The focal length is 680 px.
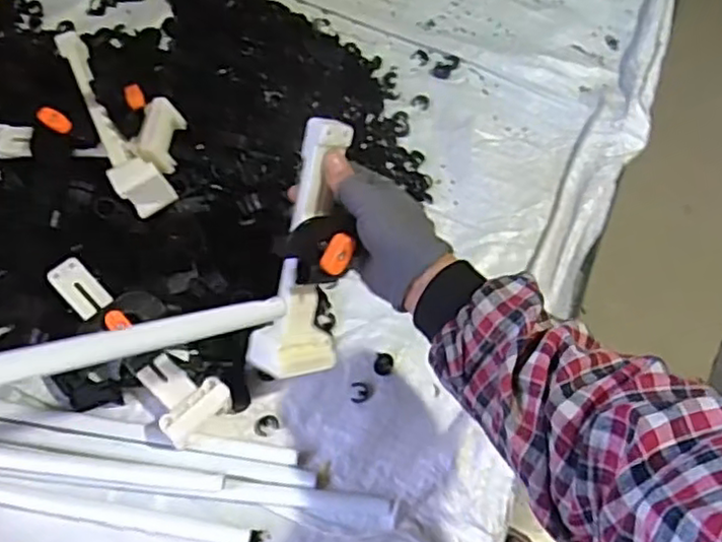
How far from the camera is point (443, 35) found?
846 mm

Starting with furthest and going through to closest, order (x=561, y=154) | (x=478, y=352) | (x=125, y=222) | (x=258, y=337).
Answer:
(x=561, y=154) > (x=125, y=222) > (x=258, y=337) > (x=478, y=352)

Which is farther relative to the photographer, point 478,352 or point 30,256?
point 30,256

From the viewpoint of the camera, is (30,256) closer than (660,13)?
Yes

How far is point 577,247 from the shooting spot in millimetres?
701

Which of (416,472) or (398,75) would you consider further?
(398,75)

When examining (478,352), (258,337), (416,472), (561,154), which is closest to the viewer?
(478,352)

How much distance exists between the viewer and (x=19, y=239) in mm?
669

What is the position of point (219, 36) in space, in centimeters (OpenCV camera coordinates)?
(-16.4, -27.3, 79.8)

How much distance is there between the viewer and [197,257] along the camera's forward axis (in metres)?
0.646

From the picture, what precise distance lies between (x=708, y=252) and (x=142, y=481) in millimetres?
1459

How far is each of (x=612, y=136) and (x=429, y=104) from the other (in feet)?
0.704

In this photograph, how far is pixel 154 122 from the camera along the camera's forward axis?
0.669 m

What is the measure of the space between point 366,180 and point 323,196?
0.035m

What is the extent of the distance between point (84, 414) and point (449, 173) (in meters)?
0.441

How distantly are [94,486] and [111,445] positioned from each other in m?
0.037

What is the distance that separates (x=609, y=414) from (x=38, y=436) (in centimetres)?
49.3

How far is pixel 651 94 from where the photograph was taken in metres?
0.771

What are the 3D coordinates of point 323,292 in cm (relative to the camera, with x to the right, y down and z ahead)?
(-3.6, 2.2, 67.6)

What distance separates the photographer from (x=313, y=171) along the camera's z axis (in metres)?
0.512

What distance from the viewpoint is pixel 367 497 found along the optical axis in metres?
0.600

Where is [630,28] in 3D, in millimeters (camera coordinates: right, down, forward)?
(343, -308, 847)

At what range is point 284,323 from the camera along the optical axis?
547mm
